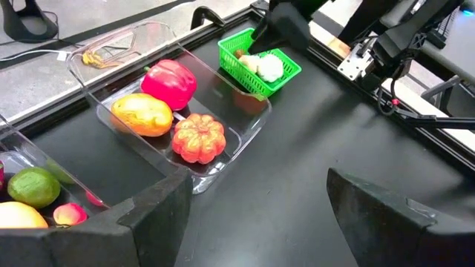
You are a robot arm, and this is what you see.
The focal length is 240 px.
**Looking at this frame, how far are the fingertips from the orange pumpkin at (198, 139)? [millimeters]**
Approx. 251 millimeters.

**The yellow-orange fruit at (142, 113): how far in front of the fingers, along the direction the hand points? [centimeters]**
Approx. 24.1 centimeters.

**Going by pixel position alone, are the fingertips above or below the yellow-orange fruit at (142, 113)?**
Below.

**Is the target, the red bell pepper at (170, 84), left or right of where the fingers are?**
Left.

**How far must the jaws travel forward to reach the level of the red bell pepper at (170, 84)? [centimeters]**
Approx. 28.7 centimeters.

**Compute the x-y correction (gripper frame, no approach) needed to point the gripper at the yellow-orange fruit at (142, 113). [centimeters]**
Left by 15.2 centimeters, down by 3.3 centimeters.

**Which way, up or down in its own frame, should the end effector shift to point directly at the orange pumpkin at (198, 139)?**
Down.

